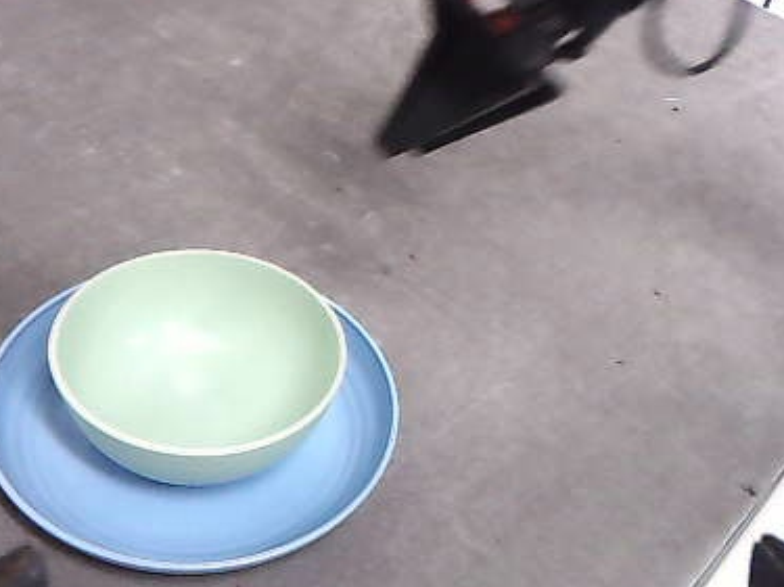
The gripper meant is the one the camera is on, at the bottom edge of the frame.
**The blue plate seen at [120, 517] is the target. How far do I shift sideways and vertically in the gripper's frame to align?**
Left by 13.2 centimetres, down by 16.1 centimetres

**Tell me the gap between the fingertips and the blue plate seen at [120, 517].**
Approx. 34.9 centimetres

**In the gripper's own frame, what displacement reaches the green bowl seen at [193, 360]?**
Left by 11.4 centimetres, down by 11.9 centimetres, forward by 37.1 centimetres

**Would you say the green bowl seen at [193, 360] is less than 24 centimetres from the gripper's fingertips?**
No

